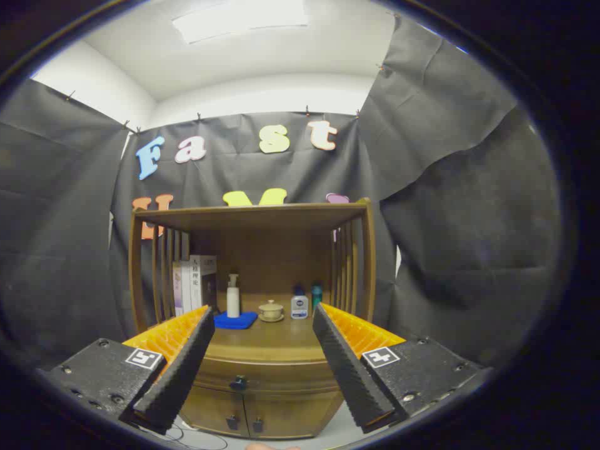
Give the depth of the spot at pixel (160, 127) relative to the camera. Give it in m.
1.090 metres
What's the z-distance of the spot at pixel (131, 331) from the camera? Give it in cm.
74.5 centimetres
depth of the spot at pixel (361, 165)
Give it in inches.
44.3 inches
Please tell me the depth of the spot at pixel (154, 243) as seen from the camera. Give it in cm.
46.8 centimetres
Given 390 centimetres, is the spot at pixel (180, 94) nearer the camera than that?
yes
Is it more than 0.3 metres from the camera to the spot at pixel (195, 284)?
yes
